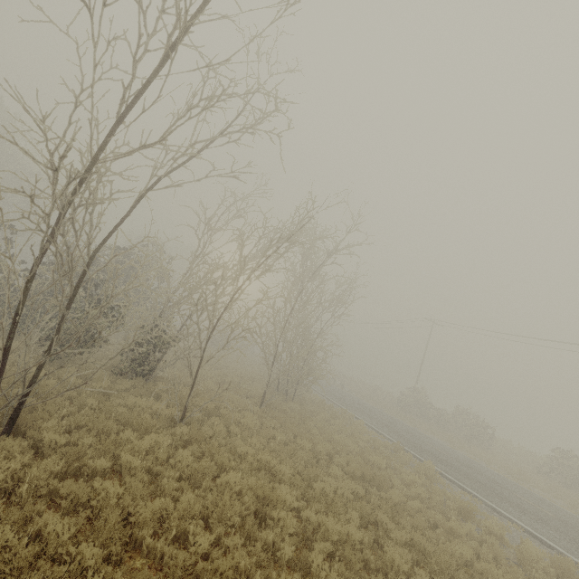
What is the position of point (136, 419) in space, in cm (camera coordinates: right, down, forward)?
(-473, 401, 894)

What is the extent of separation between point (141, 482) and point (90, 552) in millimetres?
1743

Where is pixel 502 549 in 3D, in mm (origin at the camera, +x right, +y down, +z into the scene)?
(6204, 7574, 8430)

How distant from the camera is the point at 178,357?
14.0 m

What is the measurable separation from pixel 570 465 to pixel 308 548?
2605 cm

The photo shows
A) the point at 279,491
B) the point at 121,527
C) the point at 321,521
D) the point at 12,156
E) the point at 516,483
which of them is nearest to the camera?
the point at 121,527

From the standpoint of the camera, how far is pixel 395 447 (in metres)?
16.1

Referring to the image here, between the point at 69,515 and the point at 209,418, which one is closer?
the point at 69,515

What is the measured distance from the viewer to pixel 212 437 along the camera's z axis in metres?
10.2

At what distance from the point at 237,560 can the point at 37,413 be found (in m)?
6.26

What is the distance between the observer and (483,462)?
21641 mm

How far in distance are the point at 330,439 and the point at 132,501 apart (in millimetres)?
10185

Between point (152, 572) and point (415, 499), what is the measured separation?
9440 mm

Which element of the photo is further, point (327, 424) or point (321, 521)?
point (327, 424)

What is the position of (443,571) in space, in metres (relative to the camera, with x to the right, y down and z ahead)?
(3.54, 6.47, 6.65)

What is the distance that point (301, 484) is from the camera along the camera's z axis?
28.3ft

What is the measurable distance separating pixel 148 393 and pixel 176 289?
4.94 meters

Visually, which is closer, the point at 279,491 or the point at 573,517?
the point at 279,491

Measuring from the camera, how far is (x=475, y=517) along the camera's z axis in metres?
10.6

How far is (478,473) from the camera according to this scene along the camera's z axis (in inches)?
649

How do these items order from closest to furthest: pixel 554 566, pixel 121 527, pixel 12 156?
pixel 121 527 → pixel 554 566 → pixel 12 156

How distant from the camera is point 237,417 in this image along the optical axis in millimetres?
11883

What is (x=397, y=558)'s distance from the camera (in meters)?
6.30
